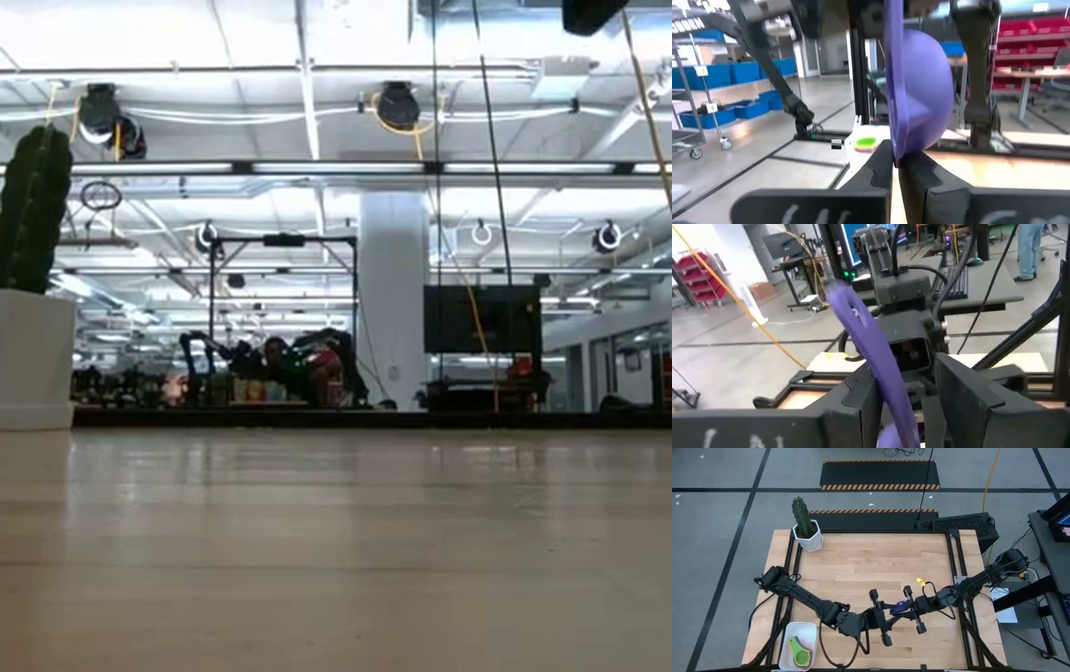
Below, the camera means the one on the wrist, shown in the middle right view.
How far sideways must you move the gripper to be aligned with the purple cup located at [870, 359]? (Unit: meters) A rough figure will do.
About 0.02 meters left, I think.

